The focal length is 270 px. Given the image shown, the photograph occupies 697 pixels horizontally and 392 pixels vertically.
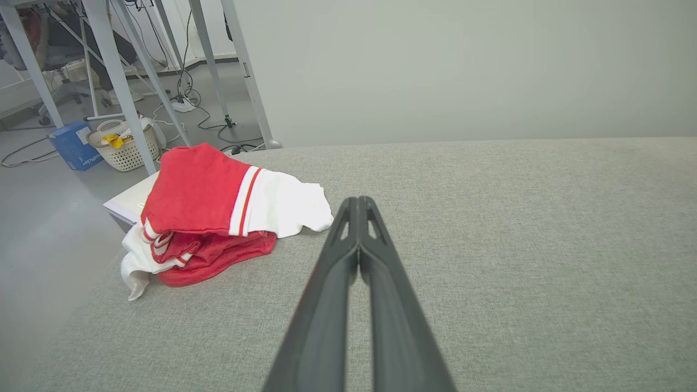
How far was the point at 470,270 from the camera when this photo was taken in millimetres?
232

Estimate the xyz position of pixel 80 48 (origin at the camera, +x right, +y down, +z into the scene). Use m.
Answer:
(-1.644, -0.863, 1.541)

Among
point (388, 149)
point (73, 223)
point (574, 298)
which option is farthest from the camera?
point (73, 223)

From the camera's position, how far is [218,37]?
222.2 centimetres

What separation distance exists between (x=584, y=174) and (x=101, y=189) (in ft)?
4.799

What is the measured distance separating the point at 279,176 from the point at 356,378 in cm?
21.4

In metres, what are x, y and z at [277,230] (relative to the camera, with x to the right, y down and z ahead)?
(-0.071, 0.044, 0.275)

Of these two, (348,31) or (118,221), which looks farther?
(118,221)

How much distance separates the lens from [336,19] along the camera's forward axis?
0.515 m

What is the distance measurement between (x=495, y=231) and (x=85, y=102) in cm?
251.8

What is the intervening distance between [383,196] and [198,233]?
19.6cm

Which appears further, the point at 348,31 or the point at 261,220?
the point at 348,31

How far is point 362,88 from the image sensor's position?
0.591 metres

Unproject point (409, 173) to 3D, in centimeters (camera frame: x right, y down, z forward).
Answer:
(8.2, -1.9, 35.2)

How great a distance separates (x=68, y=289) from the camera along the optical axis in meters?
0.678

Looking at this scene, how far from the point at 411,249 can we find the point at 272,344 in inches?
5.70

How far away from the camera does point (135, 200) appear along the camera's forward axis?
2.187 ft

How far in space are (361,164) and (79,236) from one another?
1.025m

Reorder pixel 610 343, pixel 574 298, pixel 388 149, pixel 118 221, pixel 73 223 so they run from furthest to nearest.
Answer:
1. pixel 73 223
2. pixel 118 221
3. pixel 388 149
4. pixel 574 298
5. pixel 610 343

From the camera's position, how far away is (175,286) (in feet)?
0.821

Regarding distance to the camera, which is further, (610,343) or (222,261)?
(222,261)

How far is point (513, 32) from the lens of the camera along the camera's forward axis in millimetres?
479

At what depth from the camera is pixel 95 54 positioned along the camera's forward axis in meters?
1.583
